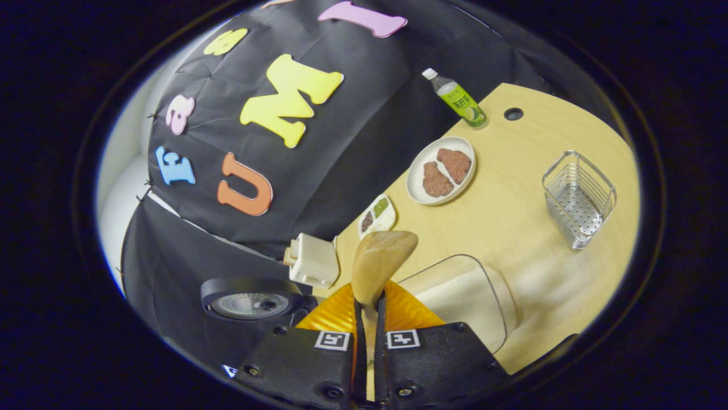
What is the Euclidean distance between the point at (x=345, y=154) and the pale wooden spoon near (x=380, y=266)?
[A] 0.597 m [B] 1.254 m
A
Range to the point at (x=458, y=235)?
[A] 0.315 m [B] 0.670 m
A
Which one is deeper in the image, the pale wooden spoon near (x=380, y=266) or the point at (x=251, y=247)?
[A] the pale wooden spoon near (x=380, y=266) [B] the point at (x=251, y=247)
B
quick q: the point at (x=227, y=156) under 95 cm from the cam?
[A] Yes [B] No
A
